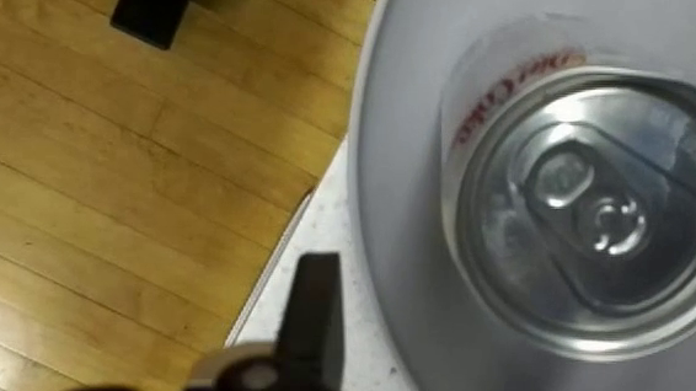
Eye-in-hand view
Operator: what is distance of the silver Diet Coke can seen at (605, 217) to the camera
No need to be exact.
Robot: 6 inches
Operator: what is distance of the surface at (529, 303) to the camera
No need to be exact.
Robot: 6 inches
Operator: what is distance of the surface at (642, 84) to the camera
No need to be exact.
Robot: 6 inches
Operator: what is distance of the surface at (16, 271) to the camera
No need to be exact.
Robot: 48 inches
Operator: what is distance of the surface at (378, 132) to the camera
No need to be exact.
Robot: 10 inches
